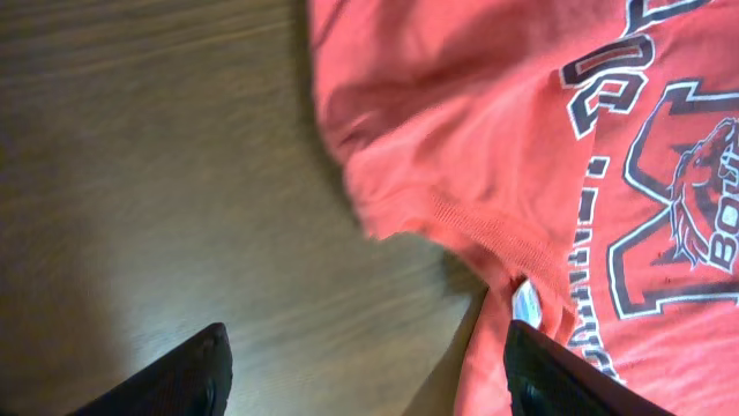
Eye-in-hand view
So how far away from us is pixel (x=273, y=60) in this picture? Roughly 17 centimeters
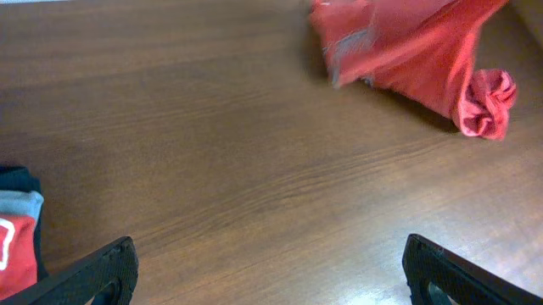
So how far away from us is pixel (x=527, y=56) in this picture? Roughly 71 centimeters
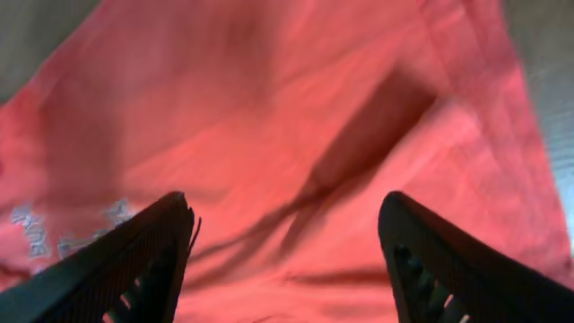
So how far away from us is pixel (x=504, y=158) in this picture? Roughly 18 centimeters
